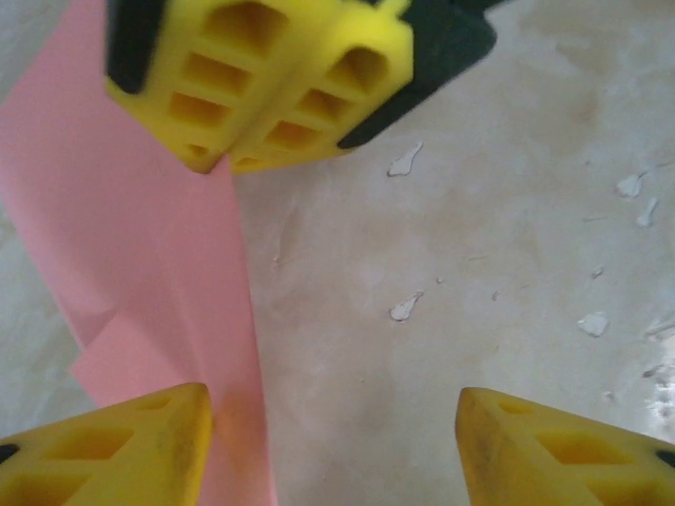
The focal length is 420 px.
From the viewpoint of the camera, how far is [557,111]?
0.473 feet

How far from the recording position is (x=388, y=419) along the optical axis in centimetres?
12.0

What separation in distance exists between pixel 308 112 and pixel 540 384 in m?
0.098

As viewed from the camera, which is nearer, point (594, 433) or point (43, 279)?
point (594, 433)

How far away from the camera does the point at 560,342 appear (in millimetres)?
119

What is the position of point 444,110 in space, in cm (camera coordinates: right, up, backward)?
(4.2, 5.4, -15.2)

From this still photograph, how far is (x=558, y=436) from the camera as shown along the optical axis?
0.071 metres

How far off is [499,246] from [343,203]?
0.054m

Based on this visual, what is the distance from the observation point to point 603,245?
0.413ft

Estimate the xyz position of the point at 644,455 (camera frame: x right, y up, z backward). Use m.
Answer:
(0.048, -0.030, -0.063)

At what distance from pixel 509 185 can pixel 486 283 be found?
0.035 m

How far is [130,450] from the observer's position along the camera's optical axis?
6.4 cm

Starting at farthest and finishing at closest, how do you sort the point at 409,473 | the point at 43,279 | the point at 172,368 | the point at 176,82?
the point at 43,279 > the point at 172,368 > the point at 409,473 > the point at 176,82

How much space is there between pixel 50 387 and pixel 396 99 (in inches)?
5.84

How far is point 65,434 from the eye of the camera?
0.224ft

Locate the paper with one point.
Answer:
[137,232]

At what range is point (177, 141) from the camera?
0.082 metres

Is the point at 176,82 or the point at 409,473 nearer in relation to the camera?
the point at 176,82
